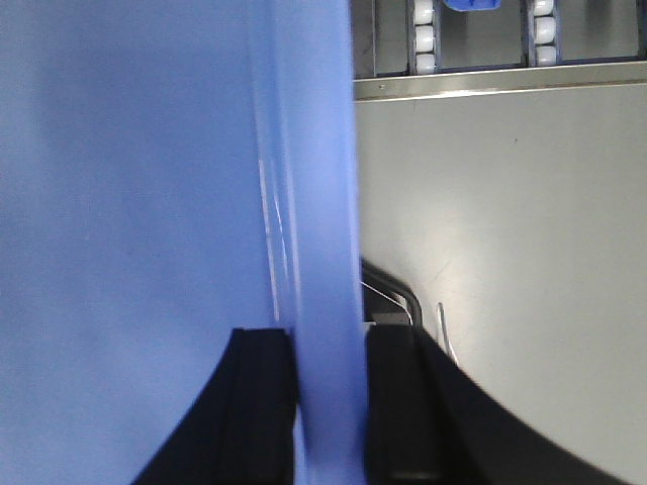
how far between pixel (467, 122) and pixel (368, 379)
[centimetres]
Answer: I'd say 99.5 centimetres.
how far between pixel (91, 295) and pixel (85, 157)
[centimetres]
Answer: I'd say 5.5 centimetres.
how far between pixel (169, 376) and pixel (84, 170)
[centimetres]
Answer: I'd say 8.8 centimetres.
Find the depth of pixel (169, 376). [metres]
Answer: About 0.196 metres.
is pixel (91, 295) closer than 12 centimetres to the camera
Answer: no
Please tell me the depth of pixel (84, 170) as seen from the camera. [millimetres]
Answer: Estimated at 190 millimetres.
